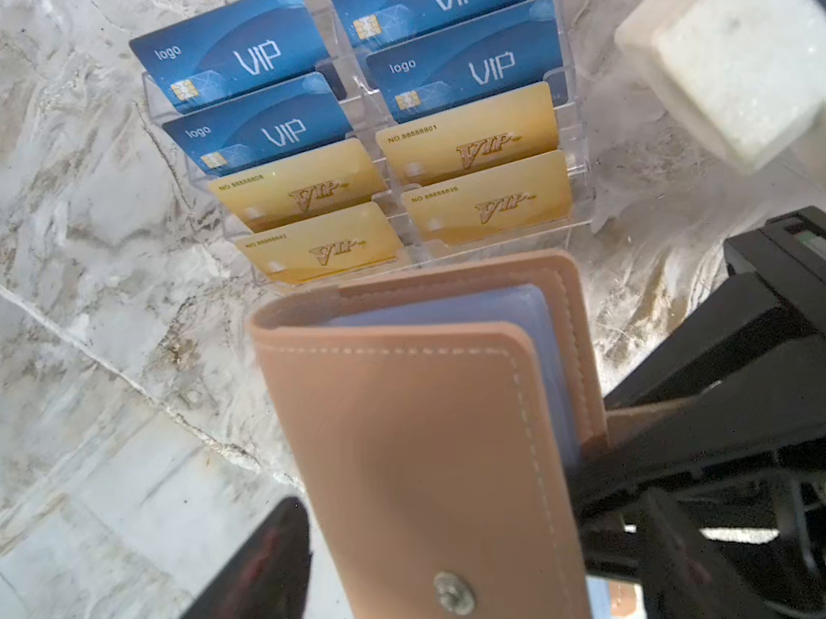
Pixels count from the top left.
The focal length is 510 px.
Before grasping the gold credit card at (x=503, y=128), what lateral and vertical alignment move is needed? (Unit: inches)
right 0.7, up 0.8
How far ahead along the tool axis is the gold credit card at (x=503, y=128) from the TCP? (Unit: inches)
7.3
